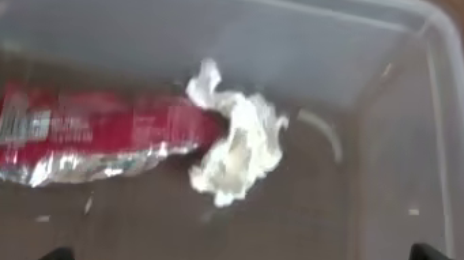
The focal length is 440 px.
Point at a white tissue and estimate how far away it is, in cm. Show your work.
Location: (238, 144)
Endpoints: (190, 181), (254, 93)
Span in pixels = √((254 - 190)² + (181 - 93)²) = 109 px
True span ≈ 6.2 cm
Depth = focal length × true span / span in pixels = 440 × 6.2 / 109 = 25.0 cm
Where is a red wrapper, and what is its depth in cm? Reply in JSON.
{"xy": [89, 132], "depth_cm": 23.9}
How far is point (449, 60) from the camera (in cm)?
19.6
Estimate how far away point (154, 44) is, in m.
0.256
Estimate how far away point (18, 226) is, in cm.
23.4
